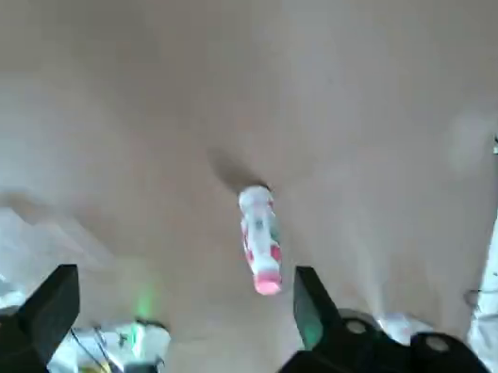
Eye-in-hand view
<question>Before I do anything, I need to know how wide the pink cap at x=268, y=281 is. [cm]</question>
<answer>4.2 centimeters.</answer>
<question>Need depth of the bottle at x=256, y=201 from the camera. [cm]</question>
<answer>69.3 centimeters.</answer>
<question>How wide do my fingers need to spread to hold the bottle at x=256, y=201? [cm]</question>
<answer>6.3 centimeters.</answer>
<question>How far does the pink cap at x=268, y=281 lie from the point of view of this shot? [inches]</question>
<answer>23.2 inches.</answer>
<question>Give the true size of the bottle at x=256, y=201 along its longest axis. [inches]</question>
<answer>8.0 inches.</answer>
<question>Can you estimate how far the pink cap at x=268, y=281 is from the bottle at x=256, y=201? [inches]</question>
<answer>6.1 inches.</answer>
